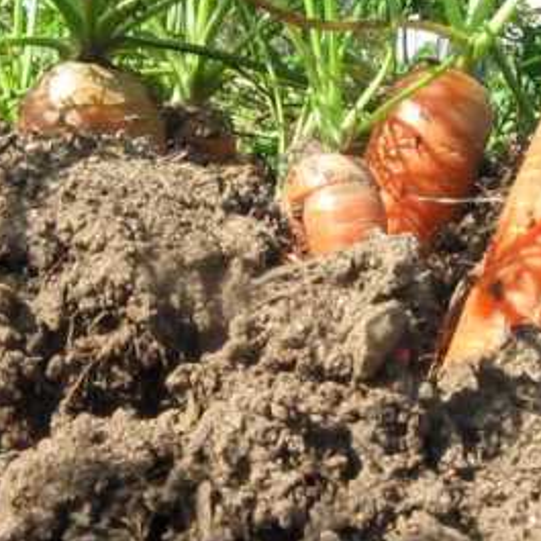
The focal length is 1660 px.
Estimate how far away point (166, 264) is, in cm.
43.4
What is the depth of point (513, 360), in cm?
43.0
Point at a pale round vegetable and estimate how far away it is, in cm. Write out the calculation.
Position in the image: (90, 105)
Edges: (25, 99), (158, 111)
Apparent size = sqrt((158 - 25)**2 + (111 - 99)**2) = 134 px
True size ~ 4.5 cm
Distance = focal length * true size / apparent size = 1660 * 4.5 / 134 = 55.7 cm
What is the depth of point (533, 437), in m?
0.405
